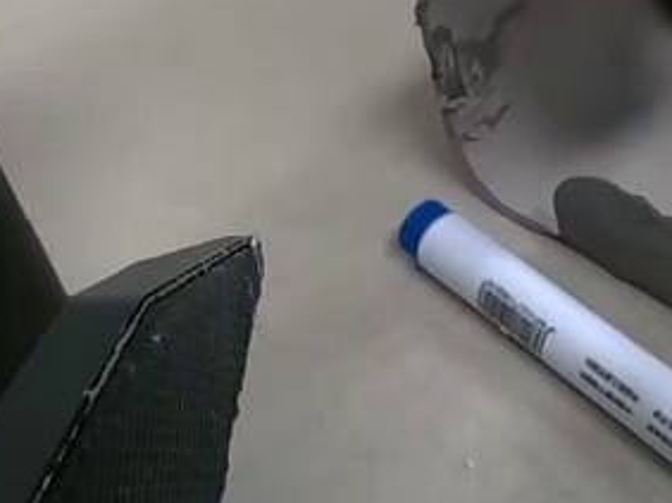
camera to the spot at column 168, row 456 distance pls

80mm

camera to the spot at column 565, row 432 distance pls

180mm

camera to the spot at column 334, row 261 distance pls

216mm

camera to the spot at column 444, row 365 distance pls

195mm

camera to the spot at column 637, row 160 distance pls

218mm

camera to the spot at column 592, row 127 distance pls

225mm

